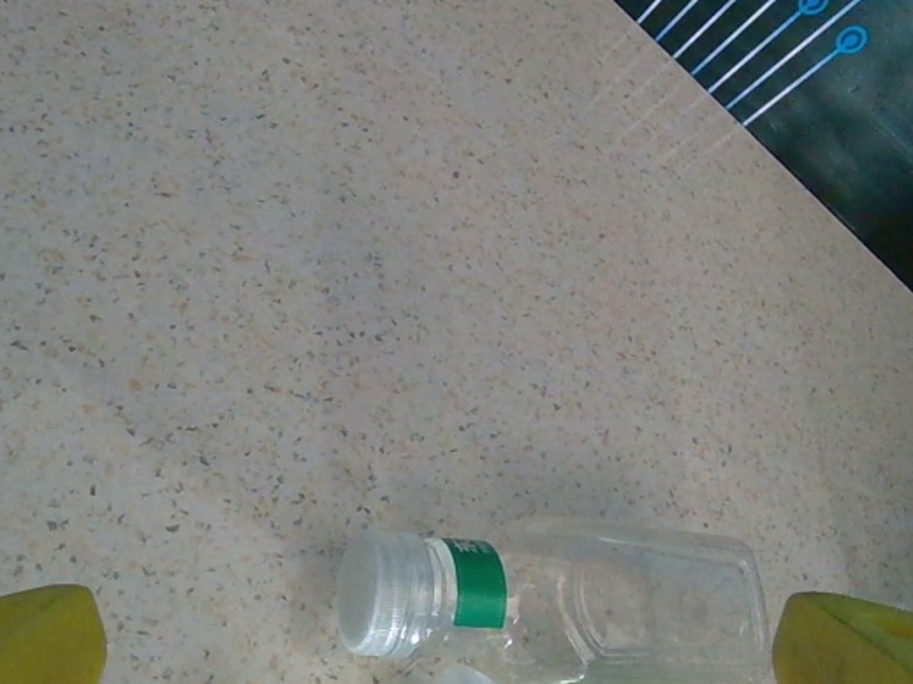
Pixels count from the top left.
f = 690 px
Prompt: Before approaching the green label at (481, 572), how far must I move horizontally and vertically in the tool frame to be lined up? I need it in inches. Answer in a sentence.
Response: The in-plane displacement from the gripper axis to the green label at (481, 572) amounts to 0.6 in right and 3.5 in down.

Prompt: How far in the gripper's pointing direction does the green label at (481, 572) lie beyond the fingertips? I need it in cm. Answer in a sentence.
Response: The forward offset of the green label at (481, 572) from the gripper's fingertips along the gripper's axis is 10.6 cm.

